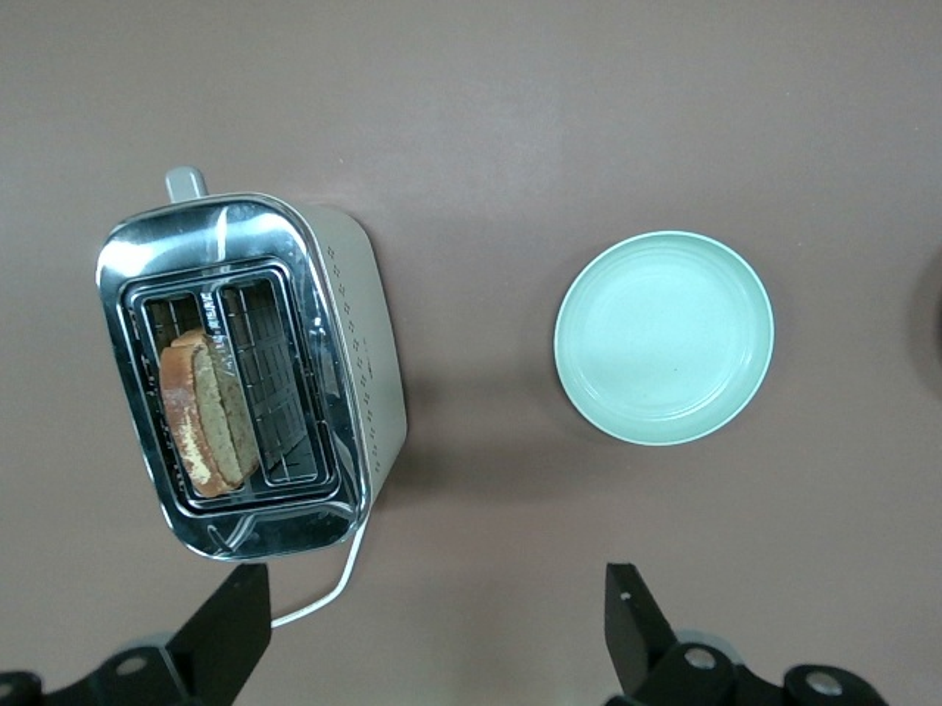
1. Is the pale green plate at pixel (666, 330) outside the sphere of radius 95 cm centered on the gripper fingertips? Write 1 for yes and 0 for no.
0
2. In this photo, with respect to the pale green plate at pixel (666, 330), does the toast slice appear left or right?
Left.
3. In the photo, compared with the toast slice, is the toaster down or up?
Up.
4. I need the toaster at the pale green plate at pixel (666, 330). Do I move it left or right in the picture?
Right.
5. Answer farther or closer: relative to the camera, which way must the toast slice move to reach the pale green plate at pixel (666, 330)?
Farther.
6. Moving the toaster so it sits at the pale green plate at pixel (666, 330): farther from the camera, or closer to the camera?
Farther.
